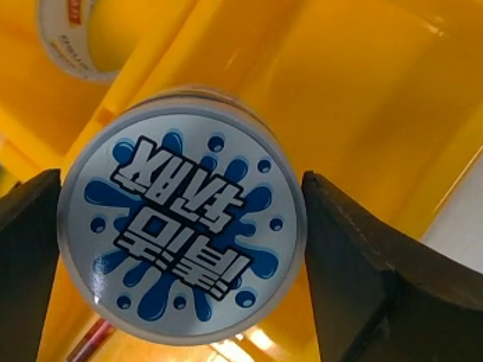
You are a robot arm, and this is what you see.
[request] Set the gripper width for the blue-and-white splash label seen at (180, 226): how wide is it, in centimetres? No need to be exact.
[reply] Around 6 centimetres
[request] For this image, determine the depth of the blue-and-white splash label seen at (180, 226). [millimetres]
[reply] Around 135 millimetres
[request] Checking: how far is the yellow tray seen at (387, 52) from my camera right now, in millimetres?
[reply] Around 264 millimetres
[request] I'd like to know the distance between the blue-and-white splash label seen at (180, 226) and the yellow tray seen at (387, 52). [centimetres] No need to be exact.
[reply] Around 17 centimetres
